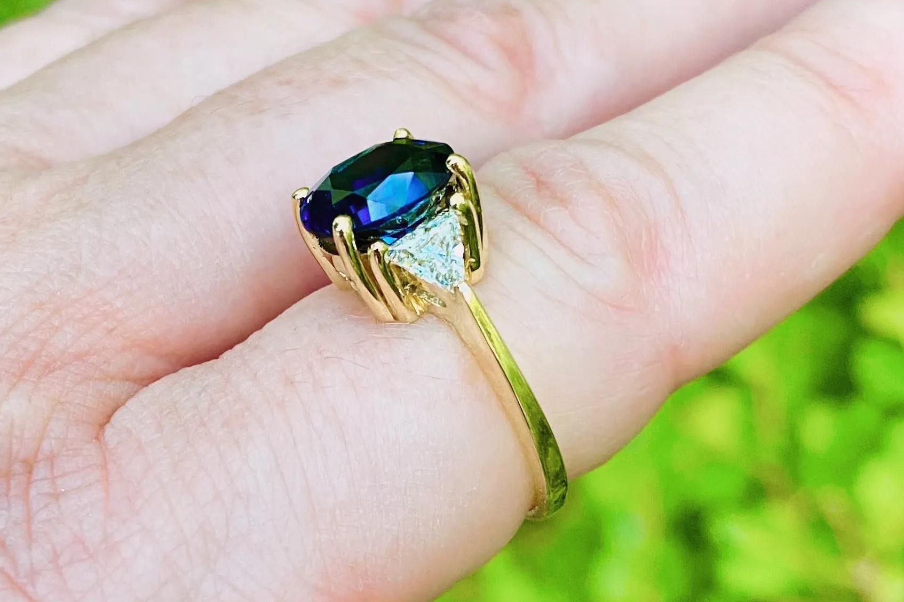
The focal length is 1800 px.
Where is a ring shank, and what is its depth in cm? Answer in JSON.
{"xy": [509, 395], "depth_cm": 9.9}
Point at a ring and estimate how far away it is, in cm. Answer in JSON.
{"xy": [425, 267], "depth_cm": 10.1}
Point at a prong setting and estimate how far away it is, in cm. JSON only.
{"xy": [391, 271], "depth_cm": 10.0}
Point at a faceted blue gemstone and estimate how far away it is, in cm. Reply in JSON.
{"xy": [380, 191], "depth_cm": 9.9}
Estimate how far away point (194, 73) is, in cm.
12.6
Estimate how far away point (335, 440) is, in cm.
9.7
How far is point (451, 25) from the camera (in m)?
0.12
